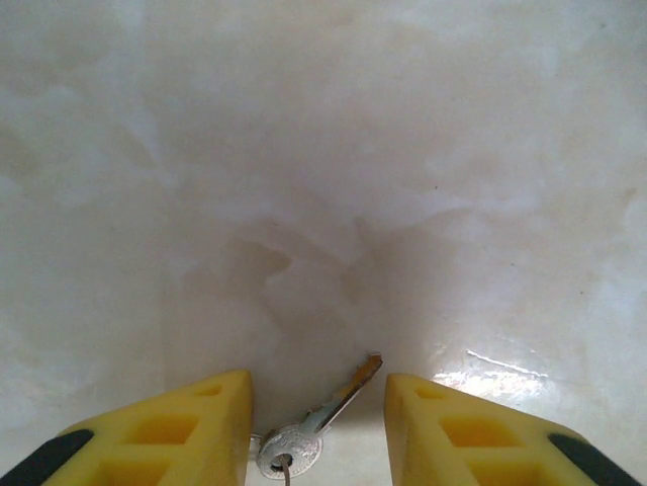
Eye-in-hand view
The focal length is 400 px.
camera to the surface at x=546, y=431 distance pls
No need to be exact. Say it as you would aloud.

Six centimetres

Guess how far the surface at x=265, y=162 is from the lens. No need to be exact. Say it as you would aloud.

Eight centimetres

The surface at x=398, y=103 is how far from the camera? No need to be exact. Say it as you would aloud.

Eight centimetres

From the camera, how far is the surface at x=124, y=437? No need to be exact. Say it as you would aloud.

Six centimetres

What distance separates the surface at x=421, y=69 from the surface at x=265, y=162? No need to be exact. Say it as you would aloud.

Four centimetres

What's the camera's distance to the surface at x=421, y=69? No need to be exact. Say it as you would aloud.

Eight centimetres

